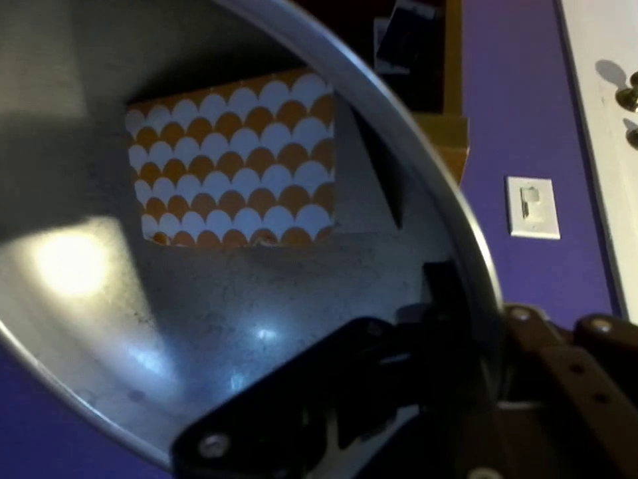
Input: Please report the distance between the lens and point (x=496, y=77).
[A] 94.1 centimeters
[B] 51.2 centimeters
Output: A
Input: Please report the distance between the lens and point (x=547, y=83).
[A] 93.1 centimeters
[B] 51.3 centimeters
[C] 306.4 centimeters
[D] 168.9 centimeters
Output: A
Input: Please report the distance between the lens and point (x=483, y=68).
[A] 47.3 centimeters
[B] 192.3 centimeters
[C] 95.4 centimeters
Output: C
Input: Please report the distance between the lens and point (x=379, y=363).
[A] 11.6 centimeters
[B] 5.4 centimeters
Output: A
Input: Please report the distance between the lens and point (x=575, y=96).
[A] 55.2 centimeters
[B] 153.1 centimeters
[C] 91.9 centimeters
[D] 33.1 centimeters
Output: C
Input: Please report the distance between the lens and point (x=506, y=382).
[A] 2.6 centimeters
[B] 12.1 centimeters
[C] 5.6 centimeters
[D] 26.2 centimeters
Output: B
